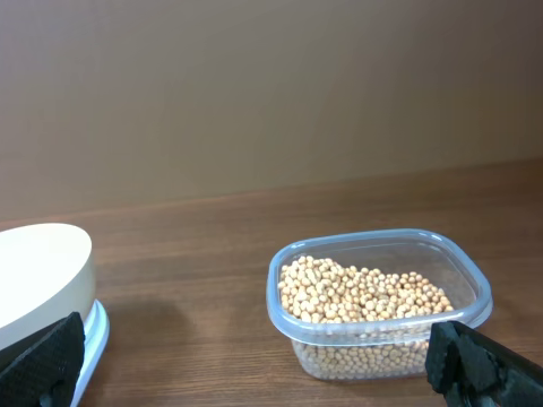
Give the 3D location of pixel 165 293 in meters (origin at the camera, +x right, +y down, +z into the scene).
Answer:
(-0.119, 0.101, 0.411)

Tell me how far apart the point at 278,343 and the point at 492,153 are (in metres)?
0.511

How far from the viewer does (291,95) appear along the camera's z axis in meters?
0.567

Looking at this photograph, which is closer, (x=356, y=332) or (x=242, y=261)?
(x=356, y=332)

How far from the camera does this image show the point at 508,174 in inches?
22.80

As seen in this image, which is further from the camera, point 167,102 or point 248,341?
point 167,102

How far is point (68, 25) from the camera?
0.510 m

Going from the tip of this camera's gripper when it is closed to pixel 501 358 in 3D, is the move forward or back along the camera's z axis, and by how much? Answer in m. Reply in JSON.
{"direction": "back", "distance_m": 0.022}

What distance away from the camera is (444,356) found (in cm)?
9.3

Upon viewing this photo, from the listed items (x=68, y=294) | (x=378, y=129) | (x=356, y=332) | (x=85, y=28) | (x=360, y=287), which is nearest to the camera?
(x=356, y=332)

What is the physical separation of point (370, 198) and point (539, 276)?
0.786ft

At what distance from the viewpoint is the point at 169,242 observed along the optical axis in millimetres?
511

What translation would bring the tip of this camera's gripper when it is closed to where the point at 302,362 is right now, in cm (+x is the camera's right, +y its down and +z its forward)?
(2.7, 9.1, 19.6)

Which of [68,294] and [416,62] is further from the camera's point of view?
[416,62]

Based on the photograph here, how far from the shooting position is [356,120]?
1.931ft

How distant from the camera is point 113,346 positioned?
0.347 m

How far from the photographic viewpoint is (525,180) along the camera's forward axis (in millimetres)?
557

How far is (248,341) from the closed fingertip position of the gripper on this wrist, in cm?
25.8

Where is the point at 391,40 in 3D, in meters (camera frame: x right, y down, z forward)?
(0.175, -0.238, 0.536)

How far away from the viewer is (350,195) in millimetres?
579

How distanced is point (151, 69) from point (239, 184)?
0.748 ft

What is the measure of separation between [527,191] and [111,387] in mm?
571

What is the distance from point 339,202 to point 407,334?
33.1 cm

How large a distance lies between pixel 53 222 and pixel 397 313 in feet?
1.905

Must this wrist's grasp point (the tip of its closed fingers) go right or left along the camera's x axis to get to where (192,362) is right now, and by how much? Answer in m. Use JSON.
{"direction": "left", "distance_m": 0.067}

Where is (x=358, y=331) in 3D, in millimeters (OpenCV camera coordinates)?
(56, 84, 240)

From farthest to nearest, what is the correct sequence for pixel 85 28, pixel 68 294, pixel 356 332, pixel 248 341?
1. pixel 85 28
2. pixel 248 341
3. pixel 68 294
4. pixel 356 332
